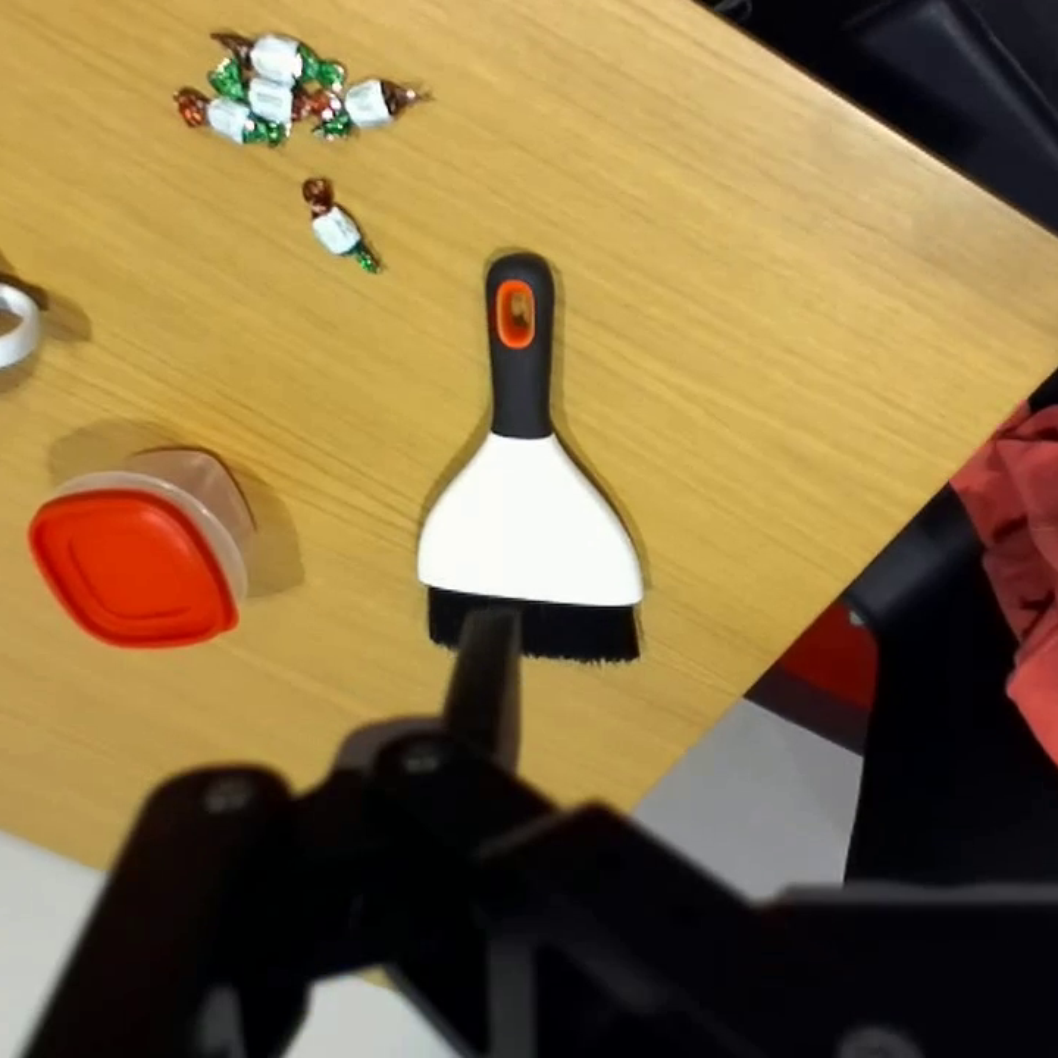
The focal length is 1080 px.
The span of the red-lidded container near (x=143, y=531) from edge to edge is 5.1 inches.
Depth comparison of the candy near (x=332, y=225) and the brush near (x=528, y=548): the farther is the brush.
